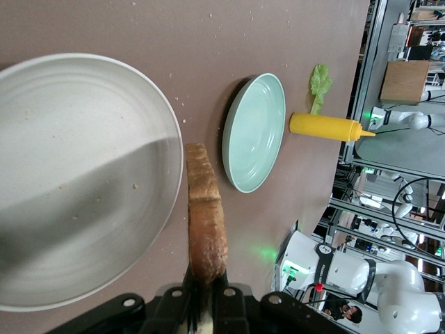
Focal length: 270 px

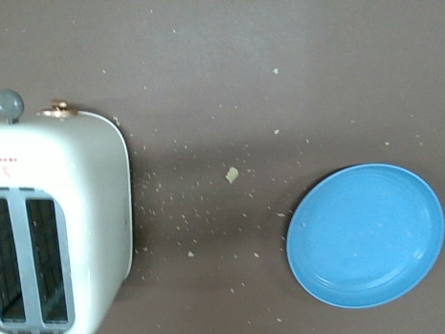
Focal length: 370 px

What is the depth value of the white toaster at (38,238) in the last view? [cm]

I'd say 34.5 centimeters.

